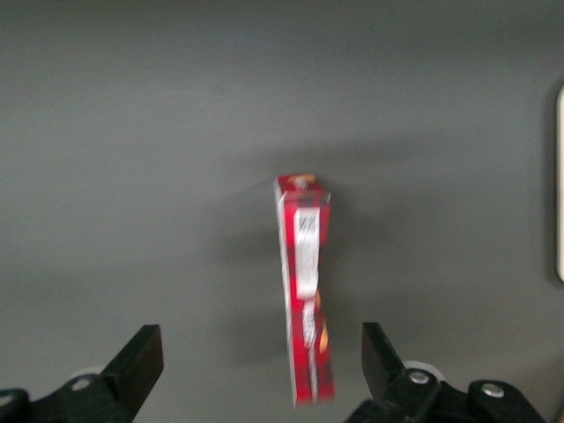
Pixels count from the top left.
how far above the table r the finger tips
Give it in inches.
~8.9 in.
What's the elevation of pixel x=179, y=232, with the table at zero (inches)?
~0.0 in.
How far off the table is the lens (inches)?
~14.6 in.
